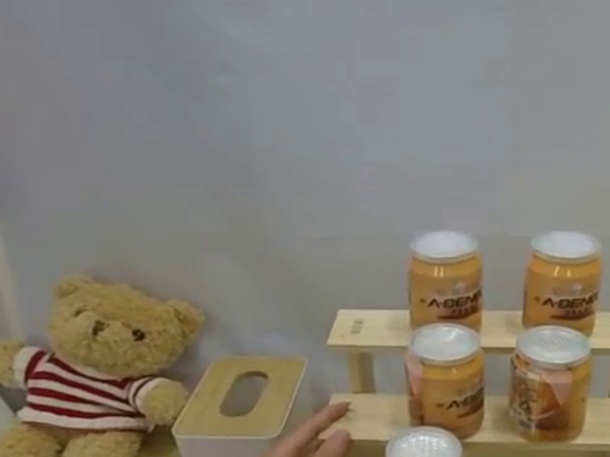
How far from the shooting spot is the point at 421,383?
0.517m

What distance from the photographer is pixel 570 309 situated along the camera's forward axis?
0.532 m

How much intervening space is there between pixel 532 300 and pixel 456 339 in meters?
0.084

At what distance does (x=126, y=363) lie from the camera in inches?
28.05

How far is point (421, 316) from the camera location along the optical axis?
0.575 m

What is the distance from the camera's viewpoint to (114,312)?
72.2cm

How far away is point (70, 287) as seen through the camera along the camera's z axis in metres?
0.756

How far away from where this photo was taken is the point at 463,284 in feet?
1.811

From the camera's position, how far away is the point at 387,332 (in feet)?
1.996

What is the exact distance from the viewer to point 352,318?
2.074 feet

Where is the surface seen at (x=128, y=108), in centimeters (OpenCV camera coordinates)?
(-16.2, -12.4, 72.9)

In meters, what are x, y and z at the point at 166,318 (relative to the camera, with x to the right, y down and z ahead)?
(-0.139, 0.104, 0.732)

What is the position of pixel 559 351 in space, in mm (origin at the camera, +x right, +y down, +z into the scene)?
(195, 103, 492)

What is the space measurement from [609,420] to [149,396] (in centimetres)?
44.9
